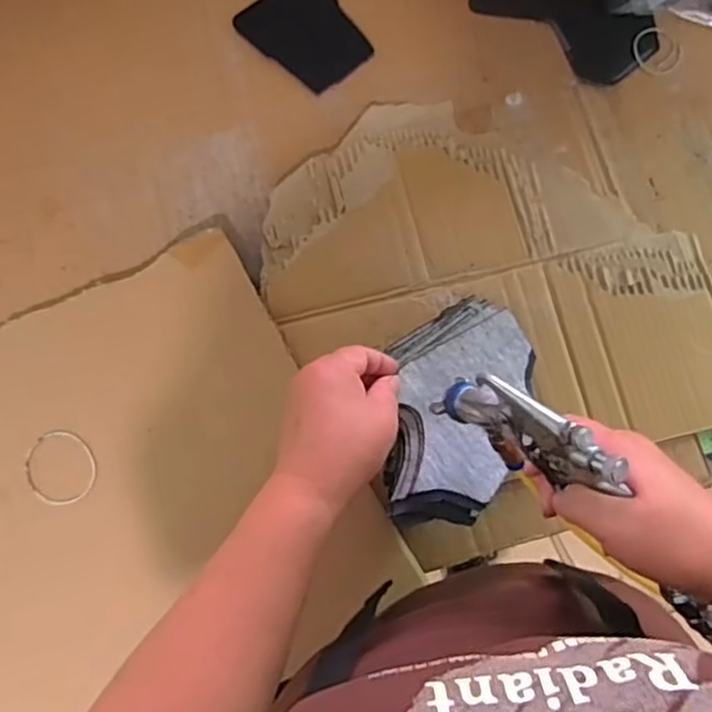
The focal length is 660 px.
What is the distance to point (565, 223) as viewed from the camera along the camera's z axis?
23.87 inches

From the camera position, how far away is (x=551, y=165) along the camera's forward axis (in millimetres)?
612

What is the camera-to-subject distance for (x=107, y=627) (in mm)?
581

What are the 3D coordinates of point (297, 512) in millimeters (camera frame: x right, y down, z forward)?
(-33, 87, 391)

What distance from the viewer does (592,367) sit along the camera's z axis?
0.593 metres

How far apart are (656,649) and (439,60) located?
1.780 ft

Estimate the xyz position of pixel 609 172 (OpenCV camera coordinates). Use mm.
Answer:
(243, -178, 617)

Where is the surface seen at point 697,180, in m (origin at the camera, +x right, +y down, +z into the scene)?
(0.323, -0.168, 0.611)

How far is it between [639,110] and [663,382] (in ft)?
0.861

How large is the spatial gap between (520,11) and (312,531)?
540 millimetres

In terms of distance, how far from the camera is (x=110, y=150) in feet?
2.066

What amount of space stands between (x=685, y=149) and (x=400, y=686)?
55.8cm

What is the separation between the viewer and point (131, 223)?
628mm

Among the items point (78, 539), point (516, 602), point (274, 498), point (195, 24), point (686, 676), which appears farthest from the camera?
point (195, 24)

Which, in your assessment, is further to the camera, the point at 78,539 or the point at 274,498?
the point at 78,539

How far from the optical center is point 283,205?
0.602 metres

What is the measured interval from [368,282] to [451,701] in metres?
0.391

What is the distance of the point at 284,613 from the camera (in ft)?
1.246

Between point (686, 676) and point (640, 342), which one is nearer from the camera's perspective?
point (686, 676)

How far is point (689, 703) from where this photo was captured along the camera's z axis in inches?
9.81

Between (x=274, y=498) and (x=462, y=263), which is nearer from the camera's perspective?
(x=274, y=498)

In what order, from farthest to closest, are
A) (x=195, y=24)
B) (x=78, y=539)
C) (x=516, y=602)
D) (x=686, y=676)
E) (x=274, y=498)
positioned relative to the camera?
(x=195, y=24)
(x=78, y=539)
(x=516, y=602)
(x=274, y=498)
(x=686, y=676)

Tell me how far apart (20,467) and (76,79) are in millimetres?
369
